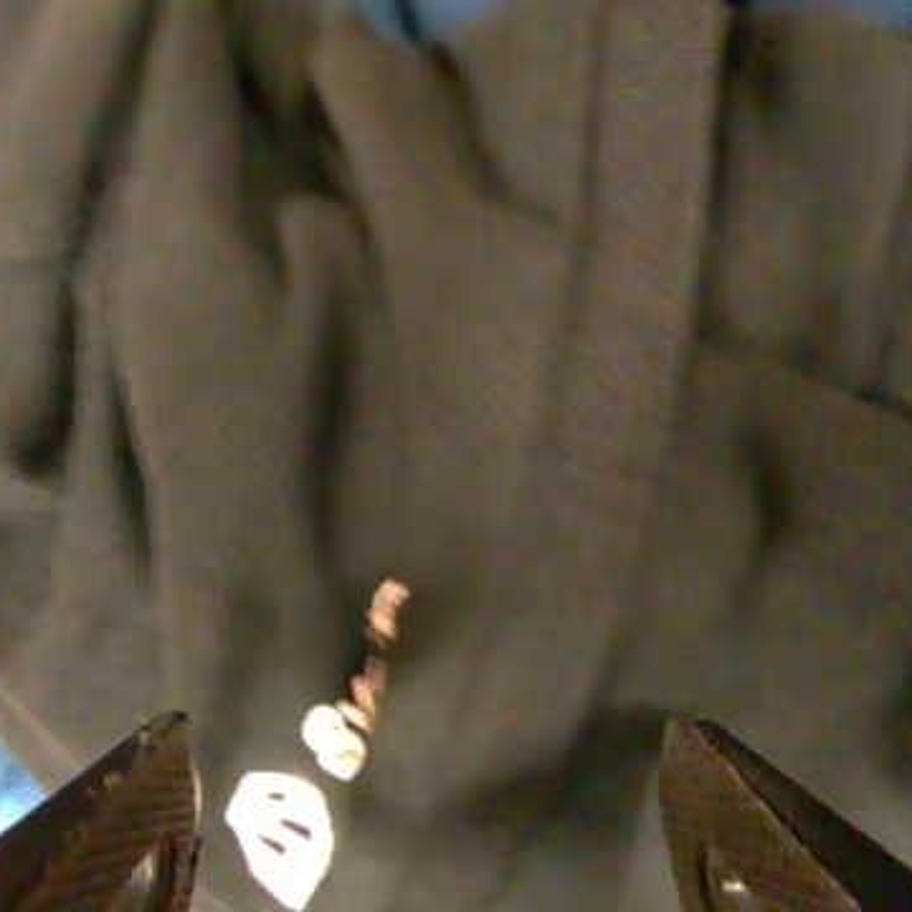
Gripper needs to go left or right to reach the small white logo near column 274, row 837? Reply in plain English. Horizontally, the small white logo near column 274, row 837 is offset from the gripper to the left.
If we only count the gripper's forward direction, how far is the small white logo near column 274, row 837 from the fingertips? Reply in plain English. Ignoring sideways offset, the small white logo near column 274, row 837 is ahead of the fingertips along the tool axis by 1.1cm.
